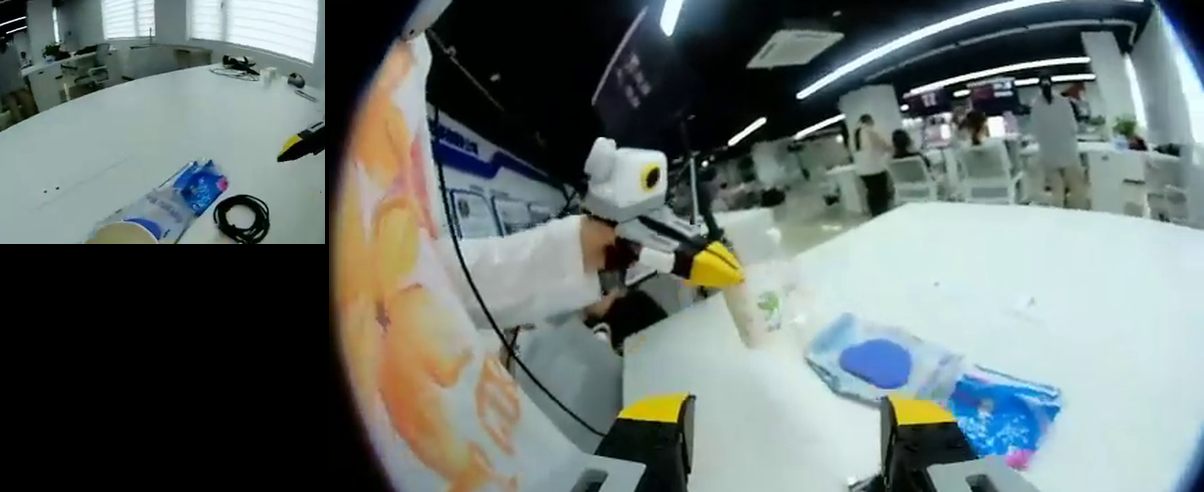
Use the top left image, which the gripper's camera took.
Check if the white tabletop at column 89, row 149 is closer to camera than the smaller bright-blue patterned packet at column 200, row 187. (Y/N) N
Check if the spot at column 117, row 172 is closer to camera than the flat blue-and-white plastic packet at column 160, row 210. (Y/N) N
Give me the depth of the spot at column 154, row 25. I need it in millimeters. 3185 mm
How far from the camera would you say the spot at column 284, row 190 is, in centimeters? 38.3 cm
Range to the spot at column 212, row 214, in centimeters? 34.2 cm
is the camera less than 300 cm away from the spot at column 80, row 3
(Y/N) N
